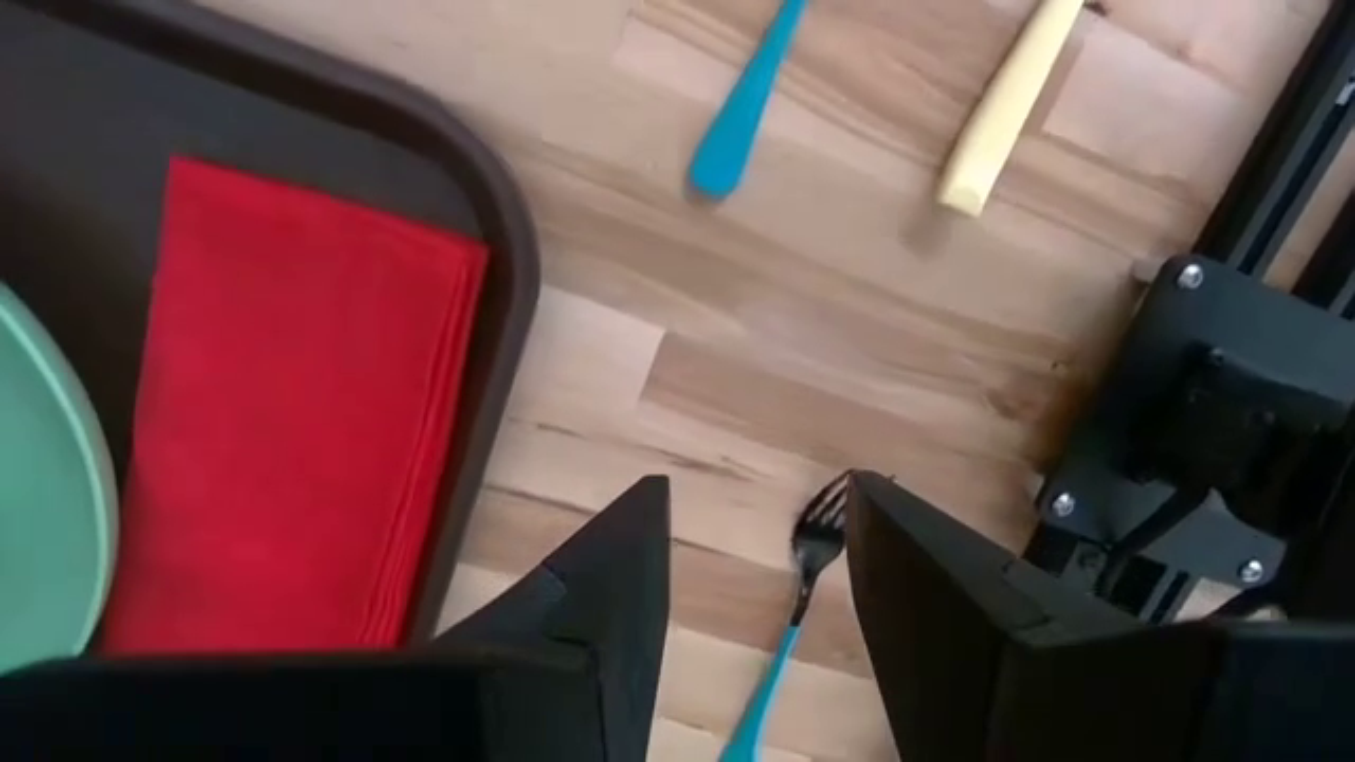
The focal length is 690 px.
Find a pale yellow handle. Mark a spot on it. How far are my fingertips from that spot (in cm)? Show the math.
Where the fingertips would meet: pixel (755, 502), depth ≈ 10.9 cm
Pale yellow handle: pixel (1008, 104), depth ≈ 26.6 cm
Forward = object depth - fingertip depth = 26.6 - 10.9 = 15.7 cm
Right of the fingertips ≈ 11.4 cm
Down from the fingertips ≈ -12.8 cm
Distance = √(forward² + right² + down²) = √(15.7² + 11.4² + (-12.8)²) = 23.2 cm
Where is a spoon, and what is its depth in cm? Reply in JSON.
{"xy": [746, 111], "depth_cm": 26.5}
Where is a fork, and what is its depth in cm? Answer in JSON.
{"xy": [795, 604], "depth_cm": 32.8}
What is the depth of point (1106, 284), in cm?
29.9
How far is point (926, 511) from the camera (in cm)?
8.8
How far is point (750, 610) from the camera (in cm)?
32.7
